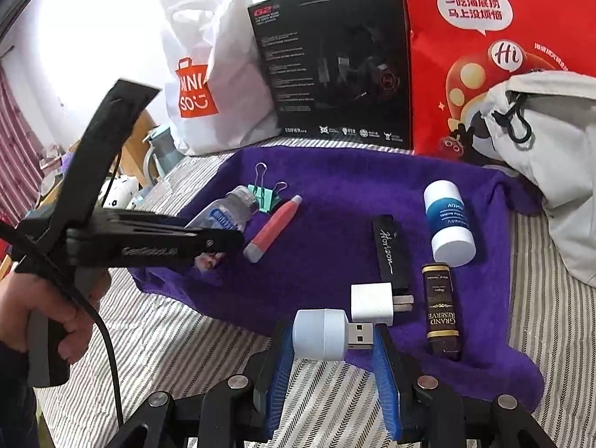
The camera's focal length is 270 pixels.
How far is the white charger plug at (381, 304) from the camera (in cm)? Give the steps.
Physical span: about 4.4 cm
Edges: (350, 304), (412, 304)
Span in pixels = 412 - 350 = 62 px
Distance = focal length * physical span / span in pixels = 270 * 4.4 / 62 = 19.2 cm
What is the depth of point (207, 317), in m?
0.23
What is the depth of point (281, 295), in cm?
22.7
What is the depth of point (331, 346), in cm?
10.6
